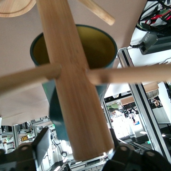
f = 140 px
> I'd like to know how much farther point (13,54) is than point (35,144) from where the camera is. Report lengths in centimeters. Number only.
31.3
> I'd like to know how much farther point (120,30) is than point (11,80) from where the camera is. Report lengths in centimeters. Number only.
41.7
> I'd like to know how much farther point (116,40) is than the post at (74,93) from where the camera is. Report lengths in centimeters. Number only.
45.8
> I'd like to know how much farther point (109,16) is than point (77,63) from where the camera is. Report lengths in centimeters. Number only.
8.4
> Please compute the straight-line distance between the post at (74,93) and point (35,144). Report lengths in centimeters. Number only.
7.3
